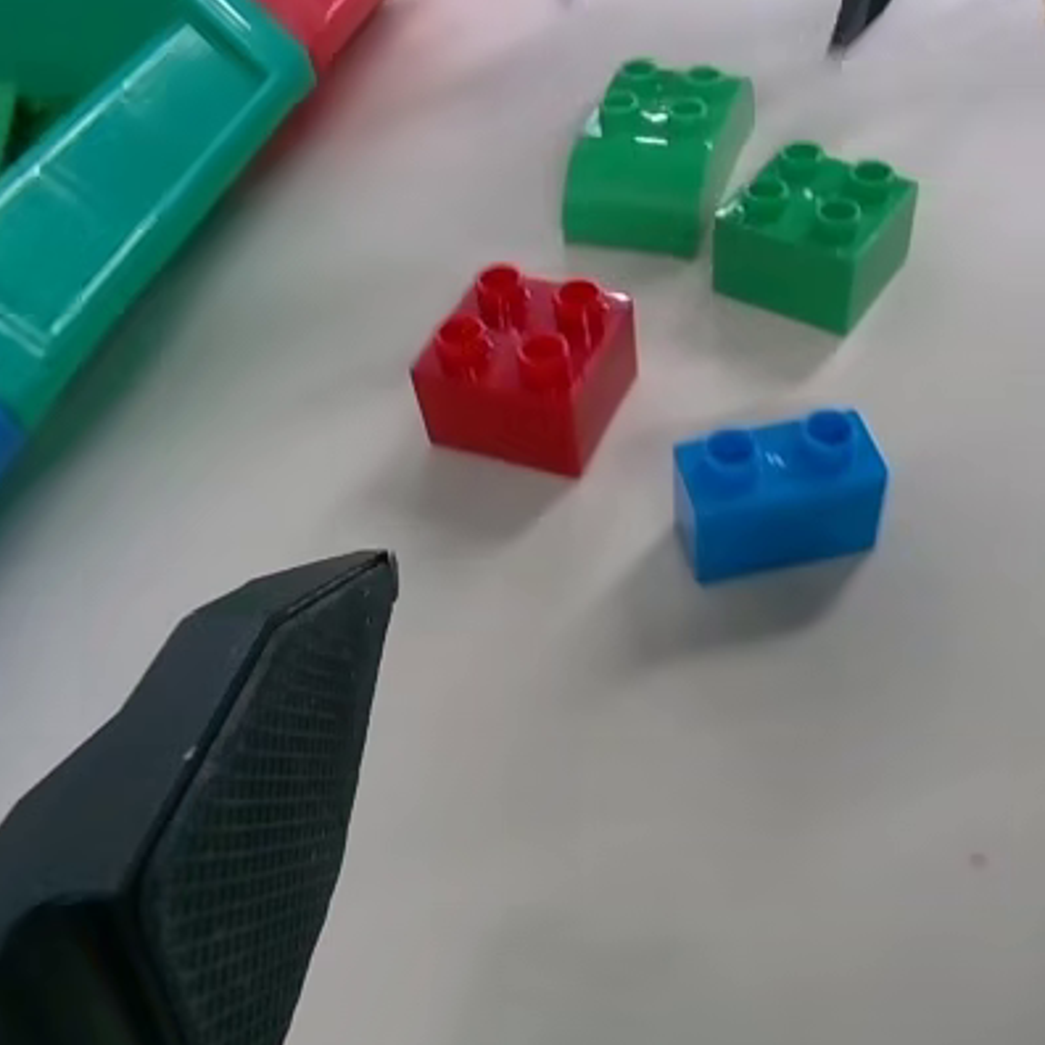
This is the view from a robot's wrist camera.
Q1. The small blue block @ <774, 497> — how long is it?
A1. Approx. 3.4 centimeters

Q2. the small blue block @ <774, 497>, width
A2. Approx. 2.4 centimeters

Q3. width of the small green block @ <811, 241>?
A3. Approx. 3.9 centimeters

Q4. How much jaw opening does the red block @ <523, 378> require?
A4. Approx. 3.9 centimeters

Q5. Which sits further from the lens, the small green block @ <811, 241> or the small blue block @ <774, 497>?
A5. The small green block

